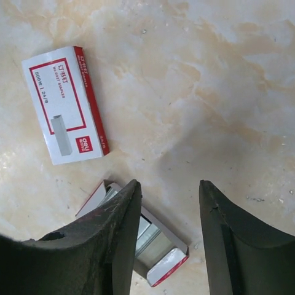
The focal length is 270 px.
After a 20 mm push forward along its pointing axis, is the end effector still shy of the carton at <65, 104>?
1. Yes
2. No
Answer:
1.
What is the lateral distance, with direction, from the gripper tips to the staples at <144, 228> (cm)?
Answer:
1.8 cm to the left
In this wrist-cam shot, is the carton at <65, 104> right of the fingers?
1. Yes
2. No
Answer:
2.
